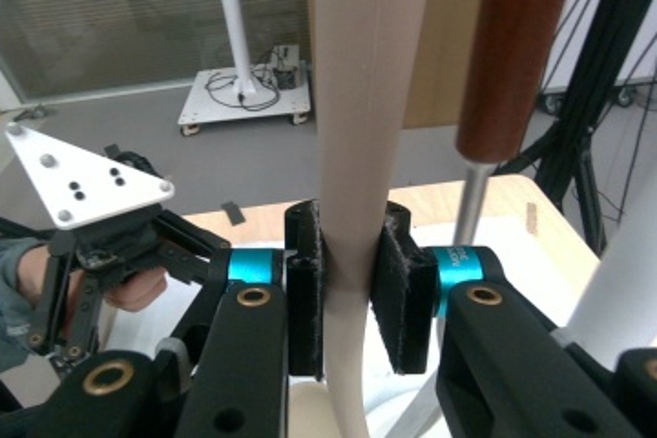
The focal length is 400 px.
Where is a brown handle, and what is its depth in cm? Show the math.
Location: (517, 22)
Endpoints: (469, 69), (536, 86)
Span in the image = sqrt((536 - 469)**2 + (86 - 69)**2) = 69 px
True span ~ 1.6 cm
Distance from the camera = focal length * true span / span in the image = 400 * 1.6 / 69 = 9.3 cm
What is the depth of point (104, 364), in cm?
5.8
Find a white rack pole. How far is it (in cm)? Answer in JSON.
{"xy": [637, 292], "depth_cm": 9.6}
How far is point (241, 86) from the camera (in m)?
2.142
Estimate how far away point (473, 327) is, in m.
0.063
